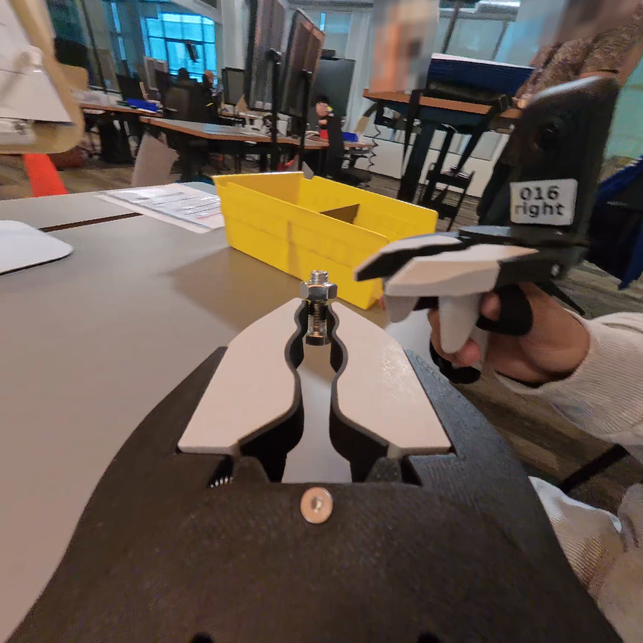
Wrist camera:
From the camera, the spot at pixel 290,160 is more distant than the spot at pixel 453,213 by 83.6 cm.
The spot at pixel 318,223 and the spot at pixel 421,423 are 29.1 cm apart.
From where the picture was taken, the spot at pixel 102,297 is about 29.8 cm away.
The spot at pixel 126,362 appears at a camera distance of 23.3 cm.
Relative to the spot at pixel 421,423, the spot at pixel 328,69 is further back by 475.7 cm.
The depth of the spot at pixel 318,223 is 32.1 cm.
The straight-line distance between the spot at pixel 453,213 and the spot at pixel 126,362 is 286.8 cm.
